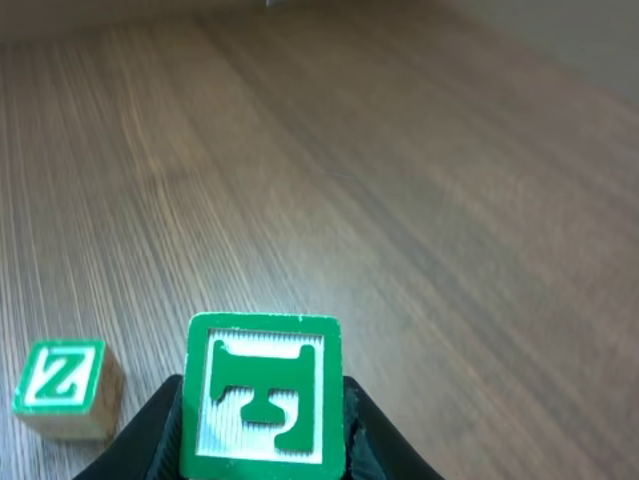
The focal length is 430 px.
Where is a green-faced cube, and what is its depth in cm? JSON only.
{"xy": [264, 358], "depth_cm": 8.3}
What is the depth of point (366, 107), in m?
0.341
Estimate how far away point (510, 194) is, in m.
0.274
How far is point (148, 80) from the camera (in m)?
0.372
